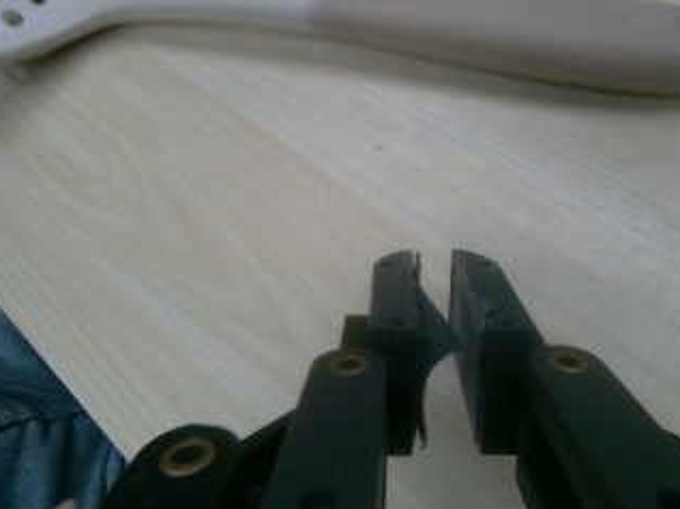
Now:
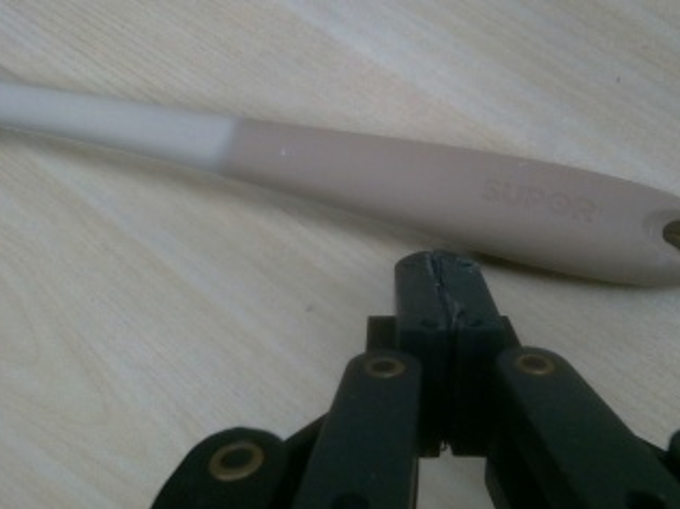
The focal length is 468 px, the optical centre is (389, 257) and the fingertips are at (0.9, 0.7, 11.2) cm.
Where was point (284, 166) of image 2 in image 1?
[364, 9]
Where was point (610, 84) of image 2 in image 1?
out of view
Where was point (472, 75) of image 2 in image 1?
out of view
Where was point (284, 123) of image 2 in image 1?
out of view
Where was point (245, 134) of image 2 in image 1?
out of view
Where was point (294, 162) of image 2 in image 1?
[372, 6]
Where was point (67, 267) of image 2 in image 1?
[173, 132]
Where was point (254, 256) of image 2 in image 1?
[330, 111]
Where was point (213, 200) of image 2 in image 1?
[299, 70]
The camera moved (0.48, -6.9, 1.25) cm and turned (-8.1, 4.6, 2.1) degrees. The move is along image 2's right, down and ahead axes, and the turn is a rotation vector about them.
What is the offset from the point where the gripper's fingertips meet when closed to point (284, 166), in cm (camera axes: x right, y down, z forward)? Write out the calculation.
Match in image 1: (364, 9)
Lens distortion: small
Corrected for the turn = (364, 9) rotated by (8.1, -4.6, -2.1) degrees = (311, -84)
Parallax in y = -84 - 166 = -250 px
Pixels from centre = -84 - 257 = -341 px
Depth = (focal length × move down - pixels from centre × move ahead) / parallax = (468 × (-6.9) - (-341) × 1.25) / (-250) = (-3229.2 - (-426.25)) / (-250) = -2802.95 / (-250) = 11.2 cm
Right of the camera = (x - centre x) × depth / focal length = (284 - 389) × 11.2 / 468 = -2.5 cm
Down from the camera = (y - centre y) × depth / focal length = (166 - 257) × 11.2 / 468 = -2.2 cm
From the fingertips = (right, down, depth) - fingertips = (-2.5, -2.2, 11.2) - (0.9, 0.7, 11.2) = (-3.4, -2.9, 0.0) cm
Between the fingers? no
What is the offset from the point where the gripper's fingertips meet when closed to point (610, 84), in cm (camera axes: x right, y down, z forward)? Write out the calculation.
Match in image 1: out of view, so can't triangulate
Estimated depth ≈ 11.8 cm
Right of the camera = (x - centre x) × depth / focal length = (610 - 389) × 11.8 / 468 = 5.6 cm
Down from the camera = (y - centre y) × depth / focal length = (84 - 257) × 11.8 / 468 = -4.4 cm
From the fingertips = (right, down, depth) - fingertips = (5.6, -4.4, 11.8) - (0.9, 0.7, 11.2) = (4.7, -5.1, 0.6) cm
Between the fingers? no
